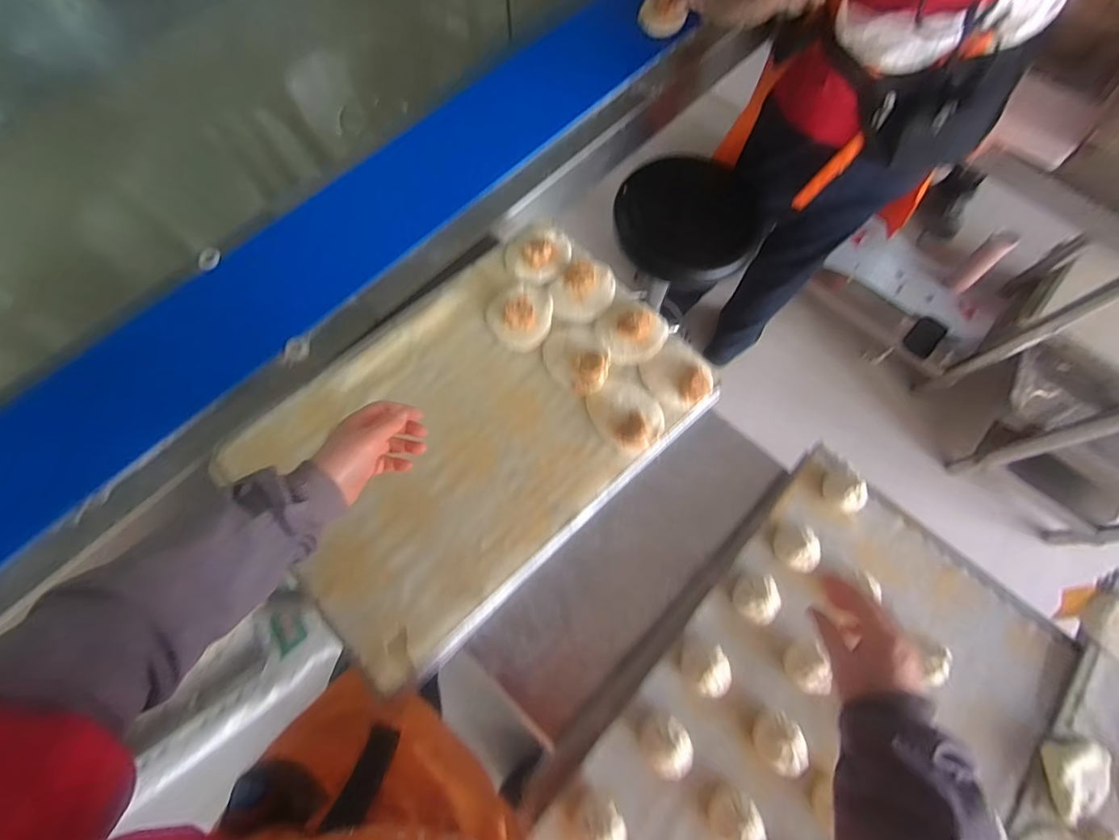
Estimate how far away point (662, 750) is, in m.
0.52
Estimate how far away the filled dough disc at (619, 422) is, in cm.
64.4
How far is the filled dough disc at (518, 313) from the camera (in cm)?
69.4
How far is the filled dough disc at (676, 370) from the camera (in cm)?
66.5
